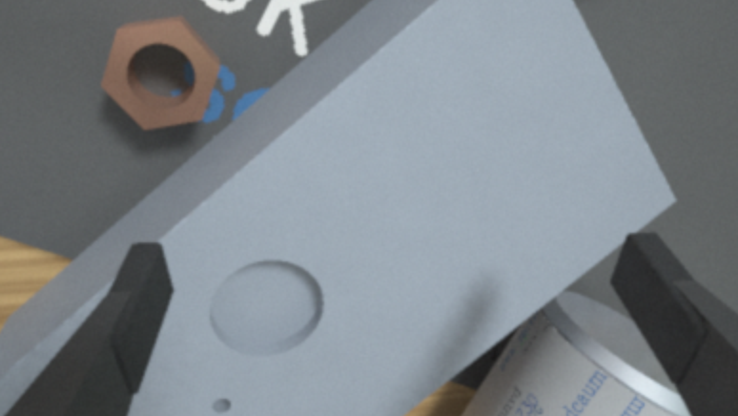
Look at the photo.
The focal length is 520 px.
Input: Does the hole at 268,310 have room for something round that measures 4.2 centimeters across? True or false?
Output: false
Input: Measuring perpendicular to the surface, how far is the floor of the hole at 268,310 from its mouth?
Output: 0.5 centimeters
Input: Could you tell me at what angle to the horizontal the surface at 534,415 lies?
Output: 74 degrees
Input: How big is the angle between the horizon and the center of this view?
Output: 60 degrees
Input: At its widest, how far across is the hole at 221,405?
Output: 0.5 centimeters
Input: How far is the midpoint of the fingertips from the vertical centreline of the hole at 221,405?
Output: 6.5 centimeters
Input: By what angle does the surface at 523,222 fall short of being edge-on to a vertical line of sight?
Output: 90 degrees
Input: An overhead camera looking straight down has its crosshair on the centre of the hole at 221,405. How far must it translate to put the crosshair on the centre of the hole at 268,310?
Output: 3.2 centimeters
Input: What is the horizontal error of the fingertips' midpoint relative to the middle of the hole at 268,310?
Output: 3.4 centimeters
